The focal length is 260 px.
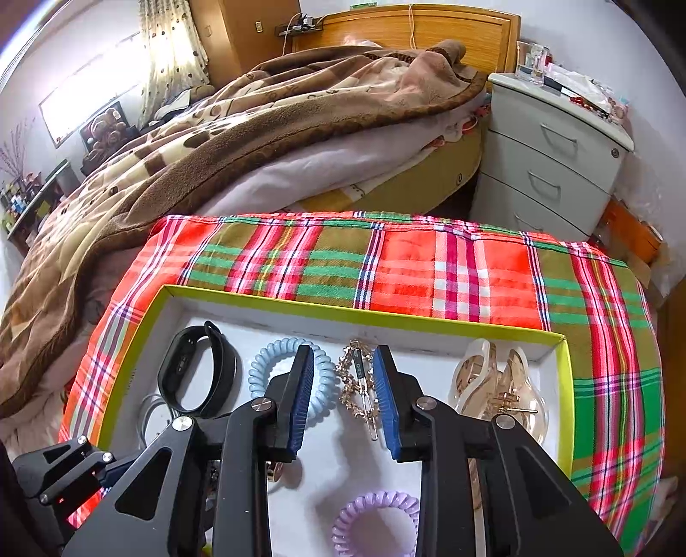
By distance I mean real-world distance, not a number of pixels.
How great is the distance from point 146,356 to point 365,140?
0.43 meters

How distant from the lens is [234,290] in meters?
0.20

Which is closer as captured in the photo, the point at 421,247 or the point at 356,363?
the point at 356,363

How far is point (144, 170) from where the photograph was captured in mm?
526

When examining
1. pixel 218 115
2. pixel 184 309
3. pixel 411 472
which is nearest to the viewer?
pixel 411 472

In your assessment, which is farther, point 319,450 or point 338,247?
point 338,247

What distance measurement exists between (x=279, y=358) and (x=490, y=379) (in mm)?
119

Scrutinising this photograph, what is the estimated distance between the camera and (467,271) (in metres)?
0.17

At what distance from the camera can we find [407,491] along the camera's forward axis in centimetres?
10.5

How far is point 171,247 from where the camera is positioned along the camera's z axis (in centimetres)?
23.7

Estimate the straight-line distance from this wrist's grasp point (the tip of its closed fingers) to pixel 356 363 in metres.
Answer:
0.02

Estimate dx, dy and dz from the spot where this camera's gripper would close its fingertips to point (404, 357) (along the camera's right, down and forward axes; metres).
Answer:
(0.036, 0.005, 0.020)

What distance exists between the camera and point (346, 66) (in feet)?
2.21

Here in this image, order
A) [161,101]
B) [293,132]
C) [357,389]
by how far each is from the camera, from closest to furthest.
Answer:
[357,389] < [293,132] < [161,101]

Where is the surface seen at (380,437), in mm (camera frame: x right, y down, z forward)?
(21, 81, 125)

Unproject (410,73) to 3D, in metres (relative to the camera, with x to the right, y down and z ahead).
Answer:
(0.177, -0.545, 0.489)

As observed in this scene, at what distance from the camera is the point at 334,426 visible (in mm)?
131

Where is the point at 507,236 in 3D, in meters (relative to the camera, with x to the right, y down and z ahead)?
(0.140, -0.044, 0.189)

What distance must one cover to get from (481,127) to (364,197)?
17.61 inches

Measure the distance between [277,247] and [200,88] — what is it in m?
2.31

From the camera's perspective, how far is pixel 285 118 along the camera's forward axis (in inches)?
15.16

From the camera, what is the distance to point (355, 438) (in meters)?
0.13

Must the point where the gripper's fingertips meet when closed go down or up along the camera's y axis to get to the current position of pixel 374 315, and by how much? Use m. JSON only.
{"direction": "up", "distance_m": 0.022}

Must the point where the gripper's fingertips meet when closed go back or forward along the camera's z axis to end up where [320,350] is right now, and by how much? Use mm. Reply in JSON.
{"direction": "forward", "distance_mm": 24}

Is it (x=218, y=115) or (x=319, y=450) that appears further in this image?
(x=218, y=115)

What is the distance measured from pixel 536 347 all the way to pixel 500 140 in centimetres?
66.4

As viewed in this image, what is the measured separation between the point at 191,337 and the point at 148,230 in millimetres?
271
